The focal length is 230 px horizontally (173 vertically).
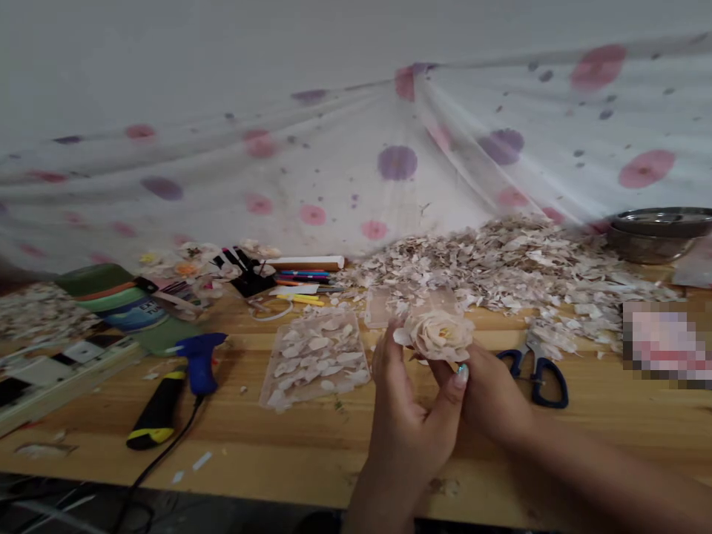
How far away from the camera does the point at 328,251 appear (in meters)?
0.743

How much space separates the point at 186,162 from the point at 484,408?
848 mm

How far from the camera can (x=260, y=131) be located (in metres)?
0.549

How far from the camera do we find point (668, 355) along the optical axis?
0.804ft

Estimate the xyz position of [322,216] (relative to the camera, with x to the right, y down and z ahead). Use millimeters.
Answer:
(-87, -185, 662)

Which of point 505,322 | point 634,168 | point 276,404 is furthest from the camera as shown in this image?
point 634,168

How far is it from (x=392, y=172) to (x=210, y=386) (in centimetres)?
63.3

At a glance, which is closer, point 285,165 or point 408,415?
point 408,415

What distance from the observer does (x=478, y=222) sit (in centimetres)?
56.2

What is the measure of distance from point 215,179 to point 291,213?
0.205 metres

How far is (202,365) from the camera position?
15.66 inches

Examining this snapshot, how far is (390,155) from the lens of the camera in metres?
0.518

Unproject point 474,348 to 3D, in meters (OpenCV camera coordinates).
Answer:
(0.102, 0.093, 0.186)

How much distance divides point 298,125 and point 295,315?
21.22 inches

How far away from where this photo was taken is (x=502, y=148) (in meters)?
0.449

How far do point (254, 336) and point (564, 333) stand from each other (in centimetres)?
56.0

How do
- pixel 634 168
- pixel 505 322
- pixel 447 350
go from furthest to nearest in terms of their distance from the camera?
pixel 634 168, pixel 505 322, pixel 447 350

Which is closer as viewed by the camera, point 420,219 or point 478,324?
point 478,324

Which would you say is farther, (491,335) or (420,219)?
(420,219)

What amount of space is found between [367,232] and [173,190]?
0.544m

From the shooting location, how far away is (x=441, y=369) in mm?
204

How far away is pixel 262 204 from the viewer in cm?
68.4

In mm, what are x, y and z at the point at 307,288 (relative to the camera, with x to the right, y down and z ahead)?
(-120, 74, 624)
